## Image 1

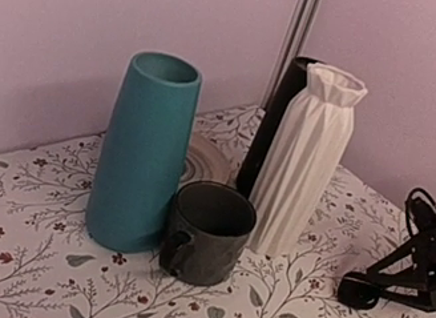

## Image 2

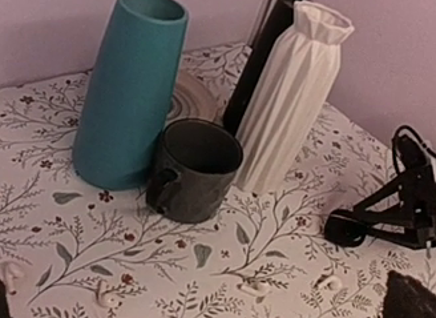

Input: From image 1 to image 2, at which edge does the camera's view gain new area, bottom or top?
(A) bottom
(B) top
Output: A
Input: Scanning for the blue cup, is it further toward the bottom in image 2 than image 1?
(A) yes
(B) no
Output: B
